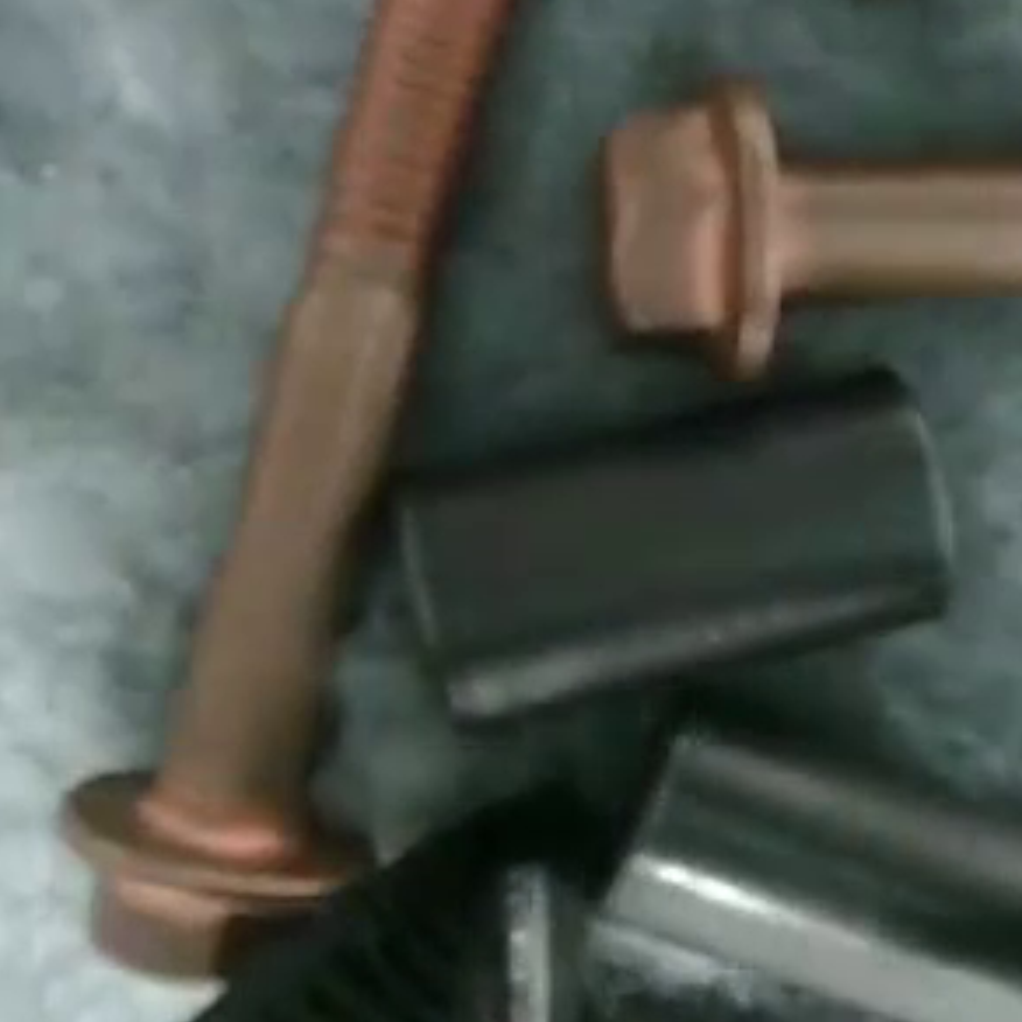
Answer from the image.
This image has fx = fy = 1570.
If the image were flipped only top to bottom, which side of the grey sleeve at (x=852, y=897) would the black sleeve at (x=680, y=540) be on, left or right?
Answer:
left
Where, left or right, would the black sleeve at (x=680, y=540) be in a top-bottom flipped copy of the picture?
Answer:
right
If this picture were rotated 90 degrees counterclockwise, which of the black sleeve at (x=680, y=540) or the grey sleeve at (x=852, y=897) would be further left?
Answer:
the black sleeve
